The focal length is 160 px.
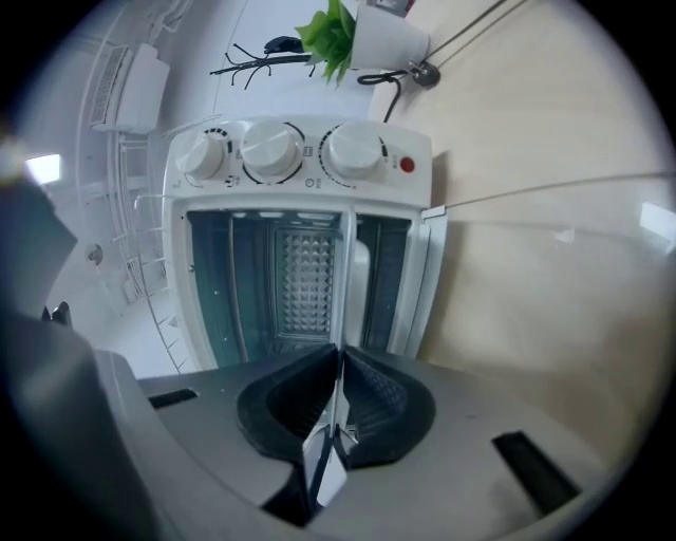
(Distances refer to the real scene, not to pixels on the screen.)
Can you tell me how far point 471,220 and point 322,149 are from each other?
126mm

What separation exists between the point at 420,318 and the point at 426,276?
1.44 inches

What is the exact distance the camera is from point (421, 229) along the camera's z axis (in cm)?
12.6

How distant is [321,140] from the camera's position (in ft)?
0.342

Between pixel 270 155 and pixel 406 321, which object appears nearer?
pixel 270 155

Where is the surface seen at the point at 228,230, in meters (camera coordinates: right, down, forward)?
(-0.139, -0.043, 0.177)

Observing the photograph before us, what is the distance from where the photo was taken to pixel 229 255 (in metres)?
0.185

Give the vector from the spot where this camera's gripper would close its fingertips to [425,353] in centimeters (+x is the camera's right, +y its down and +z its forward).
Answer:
(9.3, 3.5, 2.7)

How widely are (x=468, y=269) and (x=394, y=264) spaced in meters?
0.077

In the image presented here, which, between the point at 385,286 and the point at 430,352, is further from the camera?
the point at 385,286

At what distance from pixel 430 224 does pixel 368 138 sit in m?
0.079

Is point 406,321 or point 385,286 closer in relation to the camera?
point 406,321

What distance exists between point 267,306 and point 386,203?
36.0 cm

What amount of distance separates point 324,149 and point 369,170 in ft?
0.125

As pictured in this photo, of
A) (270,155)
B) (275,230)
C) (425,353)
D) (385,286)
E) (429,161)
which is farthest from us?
(275,230)

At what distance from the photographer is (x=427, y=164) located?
113mm

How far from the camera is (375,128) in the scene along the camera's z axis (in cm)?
10.4

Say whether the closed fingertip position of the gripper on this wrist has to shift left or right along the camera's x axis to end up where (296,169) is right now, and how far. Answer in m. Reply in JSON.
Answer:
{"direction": "left", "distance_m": 0.025}

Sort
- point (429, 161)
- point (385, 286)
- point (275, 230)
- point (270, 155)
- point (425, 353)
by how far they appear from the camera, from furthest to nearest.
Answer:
point (275, 230) → point (385, 286) → point (425, 353) → point (429, 161) → point (270, 155)

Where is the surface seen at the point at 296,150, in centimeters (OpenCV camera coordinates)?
(-3.1, -8.4, 10.1)

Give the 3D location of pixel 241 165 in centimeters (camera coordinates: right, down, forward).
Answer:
(-7.7, -7.9, 10.3)

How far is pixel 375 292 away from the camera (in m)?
0.204

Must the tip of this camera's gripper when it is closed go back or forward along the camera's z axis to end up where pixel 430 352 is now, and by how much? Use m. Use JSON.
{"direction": "forward", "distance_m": 0.022}

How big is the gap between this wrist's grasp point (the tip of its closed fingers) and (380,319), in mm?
108

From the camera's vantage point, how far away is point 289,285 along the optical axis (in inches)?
15.09

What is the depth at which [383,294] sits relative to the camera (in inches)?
7.48

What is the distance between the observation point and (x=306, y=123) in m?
0.100
